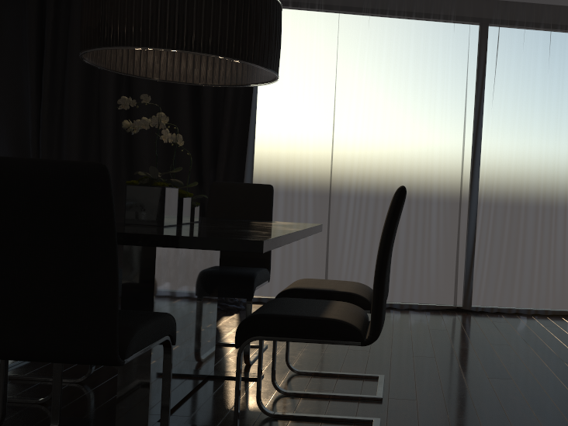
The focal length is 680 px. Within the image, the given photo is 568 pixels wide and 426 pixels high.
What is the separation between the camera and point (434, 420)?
2.78 m

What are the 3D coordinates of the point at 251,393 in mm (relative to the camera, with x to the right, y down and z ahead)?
(-146, 818, 3161)

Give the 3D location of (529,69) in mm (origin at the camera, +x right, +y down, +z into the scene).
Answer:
(2053, -1215, 5514)

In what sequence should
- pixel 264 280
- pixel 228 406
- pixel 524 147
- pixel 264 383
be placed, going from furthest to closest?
1. pixel 524 147
2. pixel 264 280
3. pixel 264 383
4. pixel 228 406

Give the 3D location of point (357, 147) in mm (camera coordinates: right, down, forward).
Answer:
(605, -540, 5637)

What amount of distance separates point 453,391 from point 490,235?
2.65m

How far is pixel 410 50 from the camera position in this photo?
564 cm

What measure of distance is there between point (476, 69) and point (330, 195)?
63.8 inches

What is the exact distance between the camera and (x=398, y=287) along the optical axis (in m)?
5.65

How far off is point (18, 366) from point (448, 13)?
4.06 metres

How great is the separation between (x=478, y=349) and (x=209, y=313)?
181cm

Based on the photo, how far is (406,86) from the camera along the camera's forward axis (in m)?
5.65

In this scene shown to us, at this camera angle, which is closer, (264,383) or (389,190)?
(264,383)

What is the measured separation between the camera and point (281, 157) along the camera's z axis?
567cm

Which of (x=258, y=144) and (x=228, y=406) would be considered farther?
(x=258, y=144)

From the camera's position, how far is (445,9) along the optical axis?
5.54 metres

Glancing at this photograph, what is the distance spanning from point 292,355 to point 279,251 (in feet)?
6.19

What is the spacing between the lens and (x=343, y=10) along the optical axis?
18.5ft

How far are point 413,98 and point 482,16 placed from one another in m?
0.91

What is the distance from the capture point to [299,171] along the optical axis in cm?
572

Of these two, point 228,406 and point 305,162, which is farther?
point 305,162

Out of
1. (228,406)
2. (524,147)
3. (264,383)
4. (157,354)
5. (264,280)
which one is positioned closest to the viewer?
(157,354)

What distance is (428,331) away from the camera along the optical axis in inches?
186
